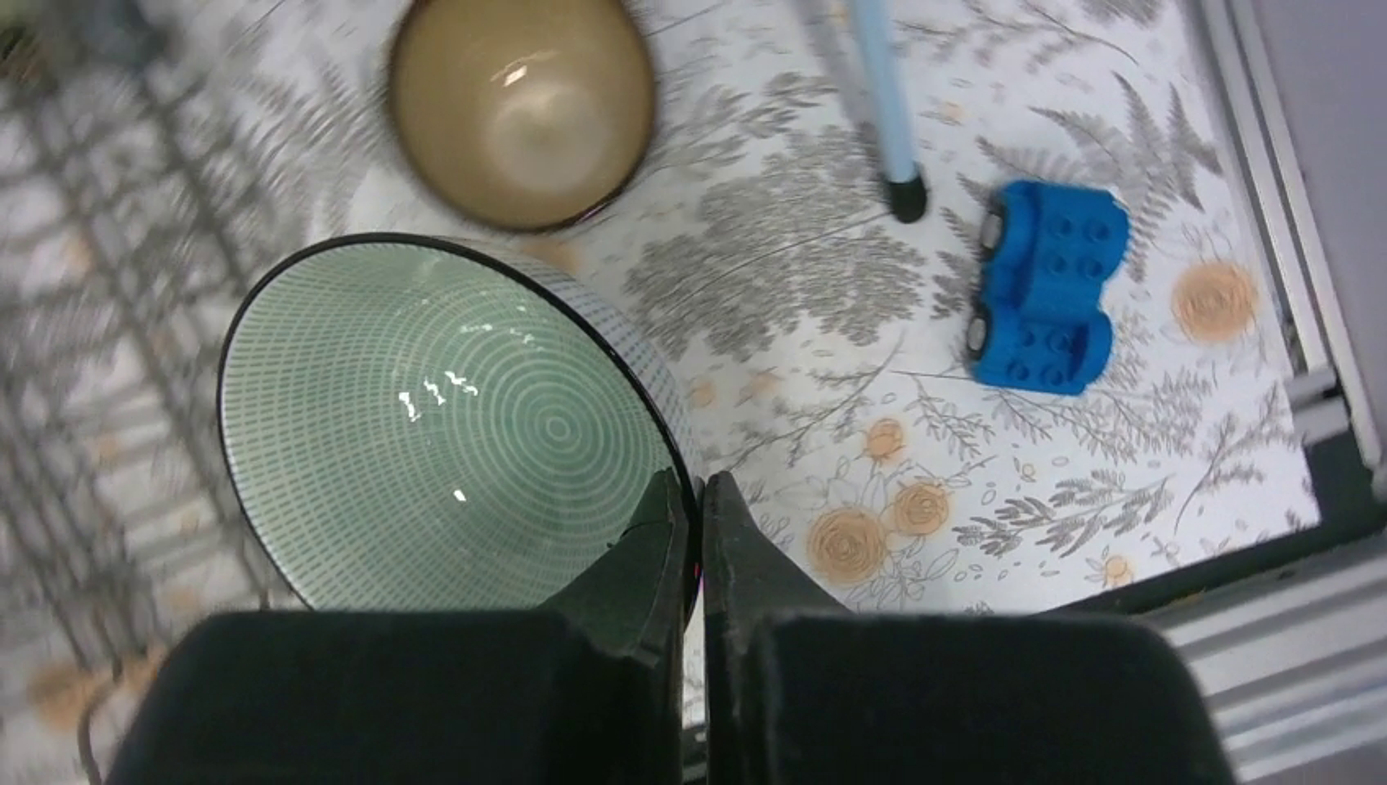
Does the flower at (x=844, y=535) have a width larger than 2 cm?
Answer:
Yes
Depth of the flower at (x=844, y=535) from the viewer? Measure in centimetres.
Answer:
35.3 cm
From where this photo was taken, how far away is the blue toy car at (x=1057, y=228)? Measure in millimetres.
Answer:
304 mm
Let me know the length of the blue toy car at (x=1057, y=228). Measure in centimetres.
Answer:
9.1 cm
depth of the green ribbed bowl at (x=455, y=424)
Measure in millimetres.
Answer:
184 mm
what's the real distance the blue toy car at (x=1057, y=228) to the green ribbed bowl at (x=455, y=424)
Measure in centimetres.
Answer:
26.2 cm
